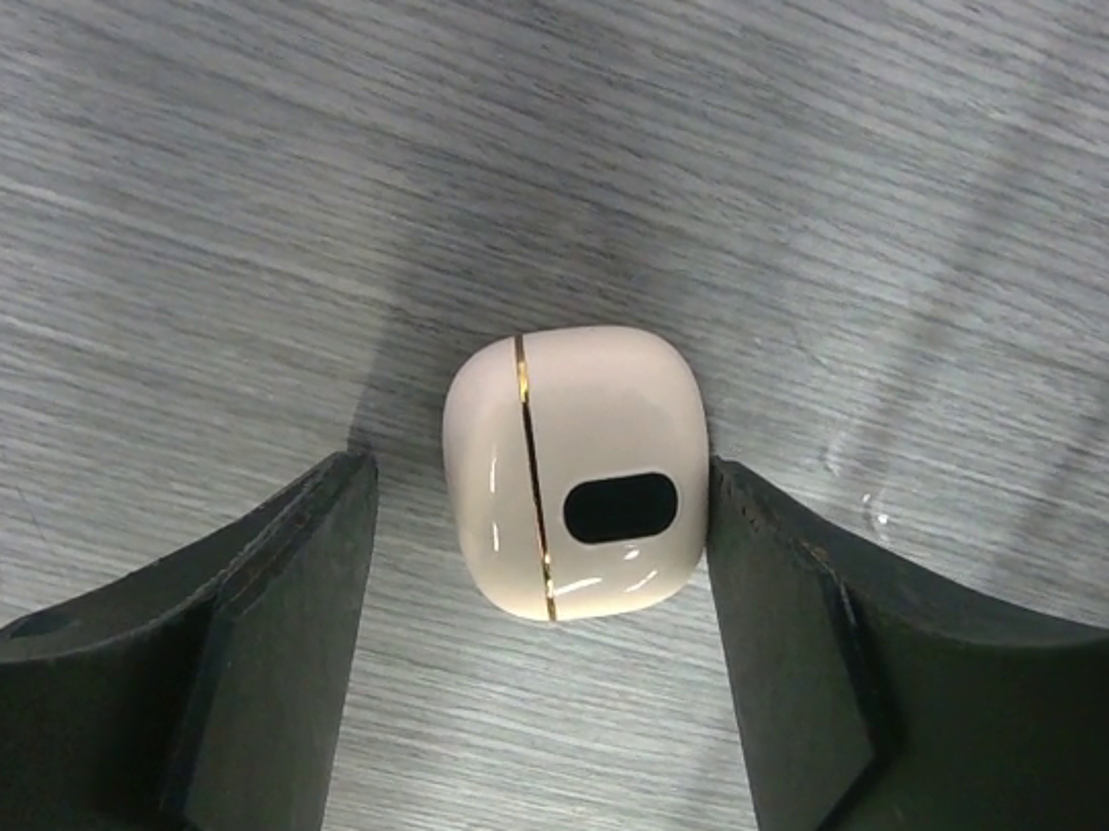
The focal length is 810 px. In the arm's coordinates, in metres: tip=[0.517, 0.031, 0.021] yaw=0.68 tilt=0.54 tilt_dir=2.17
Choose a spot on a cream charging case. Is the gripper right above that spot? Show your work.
Cream charging case: at (574, 474)
Spot straight below the gripper: (537, 470)
Offset right in the picture ≈ 0.005 m
Offset up in the picture ≈ 0.009 m
Picture right, in the arm's axes = (cos(yaw), sin(yaw)) = (cos(0.68), sin(0.68)) = (0.778, 0.629)
Picture up, in the arm's axes = (-sin(yaw), cos(yaw)) = (-0.629, 0.778)
Move = offset right × picture right + offset up × picture up = 0.005 × (0.778, 0.629) + 0.009 × (-0.629, 0.778) = (-0.002, 0.010) m
Target = tip + move = (0.517, 0.031) + (-0.002, 0.010) = (0.515, 0.041) m
Distance to move = √((-0.002)² + 0.010²) = 0.010 m
Lined up (within 0.02 m)? 0.010 < 0.02, so yes
